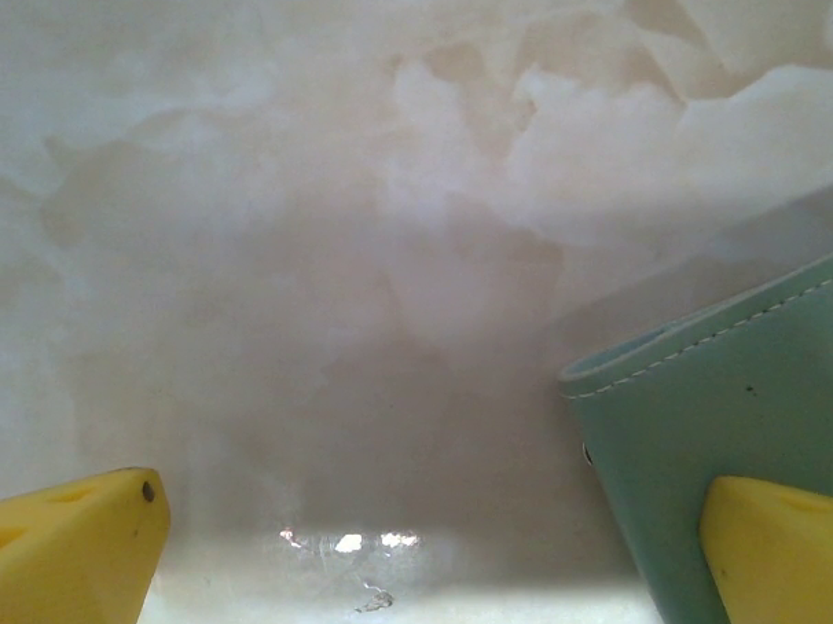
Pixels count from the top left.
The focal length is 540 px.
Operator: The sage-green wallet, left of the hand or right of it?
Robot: right
